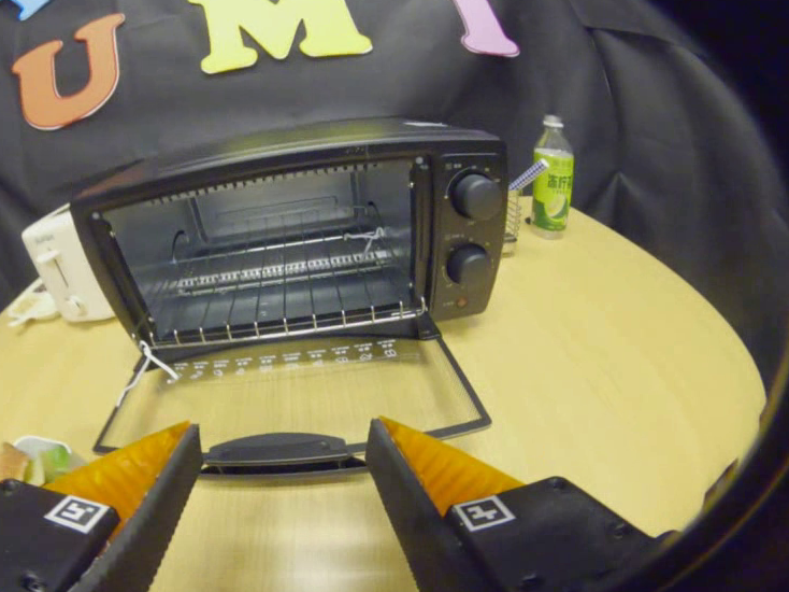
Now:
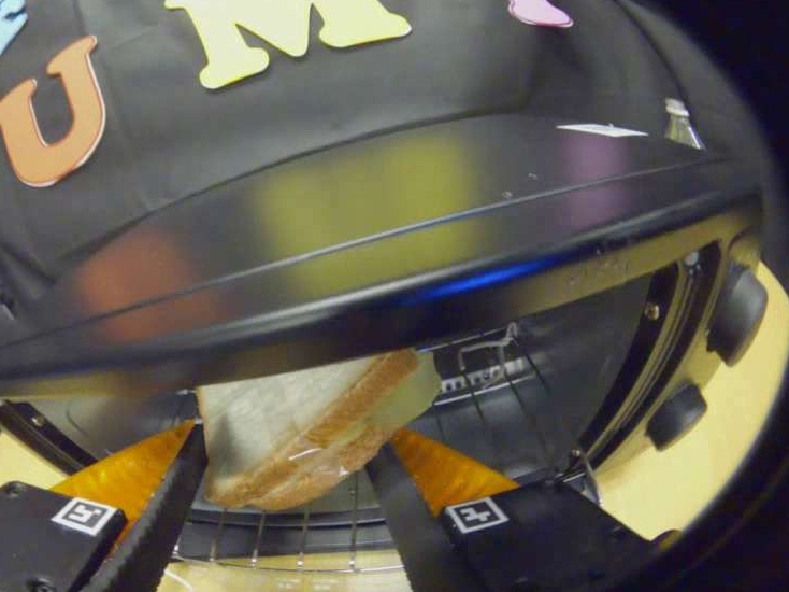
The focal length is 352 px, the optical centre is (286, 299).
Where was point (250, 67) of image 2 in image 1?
[241, 62]
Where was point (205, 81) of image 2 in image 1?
[204, 67]
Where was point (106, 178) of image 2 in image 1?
[107, 129]
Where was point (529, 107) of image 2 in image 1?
[450, 118]
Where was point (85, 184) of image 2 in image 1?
[86, 132]
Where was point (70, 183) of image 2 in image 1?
[73, 130]
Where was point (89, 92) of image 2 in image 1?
[109, 59]
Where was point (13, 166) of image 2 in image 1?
[24, 110]
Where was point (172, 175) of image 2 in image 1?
[163, 134]
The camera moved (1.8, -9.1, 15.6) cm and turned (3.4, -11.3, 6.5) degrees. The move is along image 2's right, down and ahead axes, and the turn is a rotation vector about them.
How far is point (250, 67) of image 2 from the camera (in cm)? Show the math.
Match in image 1: (241, 62)
Lens distortion: too large to triangulate
Estimated depth ≈ 40.5 cm
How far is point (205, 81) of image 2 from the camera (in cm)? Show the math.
Match in image 1: (204, 67)
Lens distortion: too large to triangulate
Estimated depth ≈ 42.3 cm
